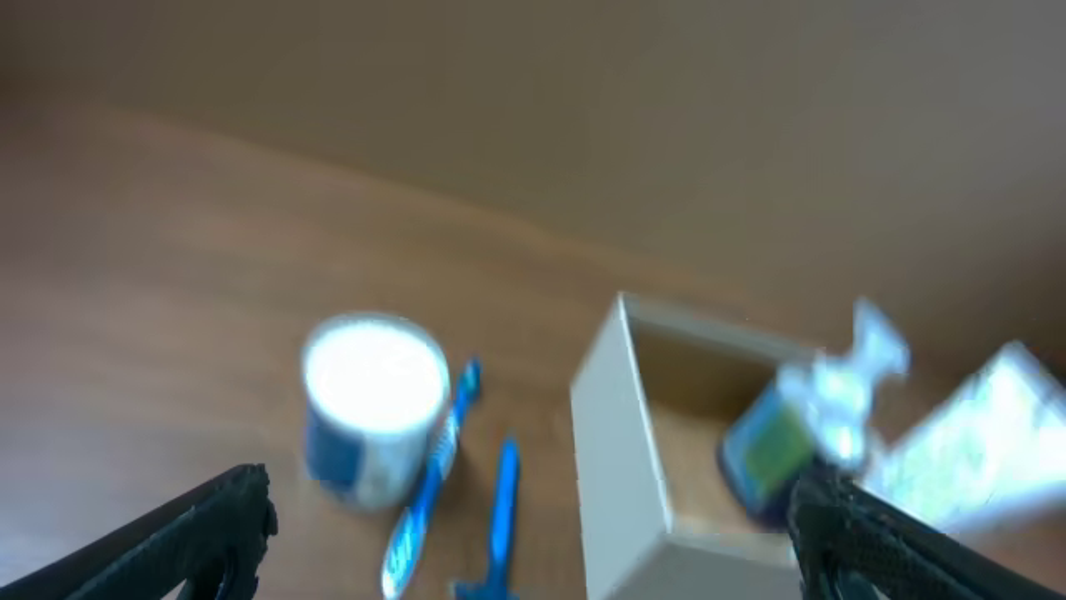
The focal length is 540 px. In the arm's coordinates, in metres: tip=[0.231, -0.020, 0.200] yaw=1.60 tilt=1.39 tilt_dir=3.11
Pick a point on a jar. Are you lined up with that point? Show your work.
Jar: at (373, 405)
Spot straight below the gripper: below the image
Gap right in the image ≈ -0.037 m
Gap up in the image ≈ 0.138 m
Image right, in the arm's axes = (cos(yaw), sin(yaw)) = (cos(1.60), sin(1.60)) = (-0.029, 1.000)
Image up, in the arm's axes = (-sin(yaw), cos(yaw)) = (-1.000, -0.029)
Move = gap right × image right + gap up × image up = -0.037 × (-0.029, 1.000) + 0.138 × (-1.000, -0.029) = (-0.137, -0.041) m
New position = tip + move = (0.231, -0.020) + (-0.137, -0.041) = (0.094, -0.061) m
Distance to move = √((-0.137)² + (-0.041)²) = 0.143 m
Lined up (within 0.02 m)? 0.143 ≥ 0.02, so no
